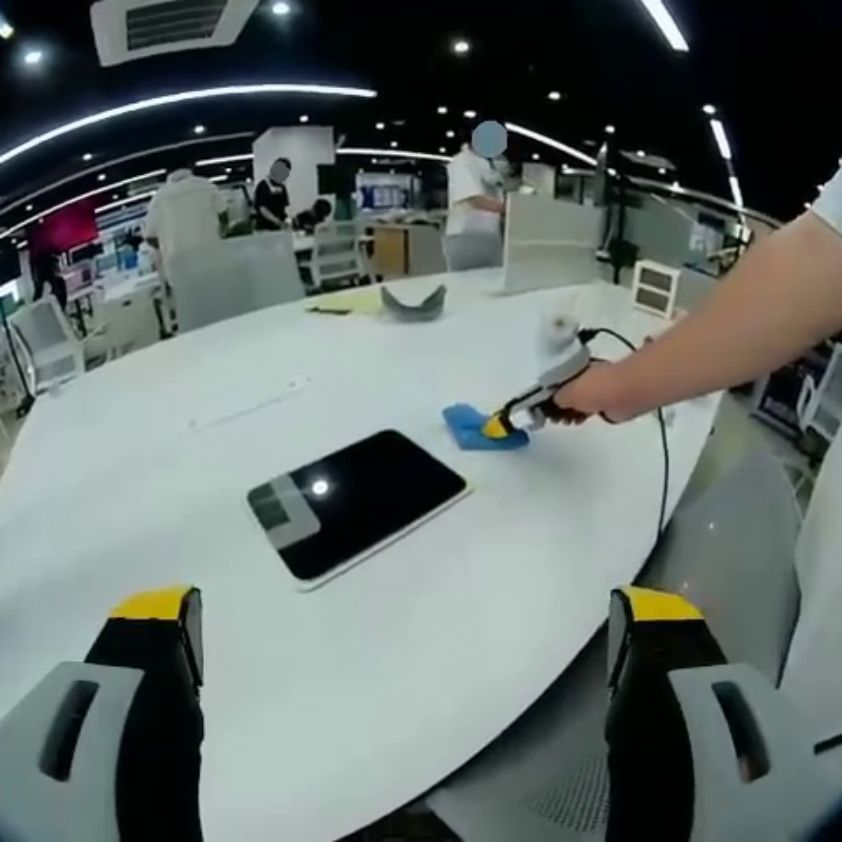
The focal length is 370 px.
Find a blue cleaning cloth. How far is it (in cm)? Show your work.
Position in the image: (467, 420)
Opposite edges: (444, 417), (512, 449)
Span in the image = sqrt((512 - 444)**2 + (449 - 417)**2) = 75 px
Actual span ~ 10.7 cm
Depth = focal length * actual span / span in the image = 370 * 10.7 / 75 = 52.8 cm
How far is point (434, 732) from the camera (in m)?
0.217
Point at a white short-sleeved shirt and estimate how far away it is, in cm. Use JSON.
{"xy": [474, 176], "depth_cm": 141.4}
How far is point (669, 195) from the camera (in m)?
3.833
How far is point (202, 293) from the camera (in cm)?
102.5
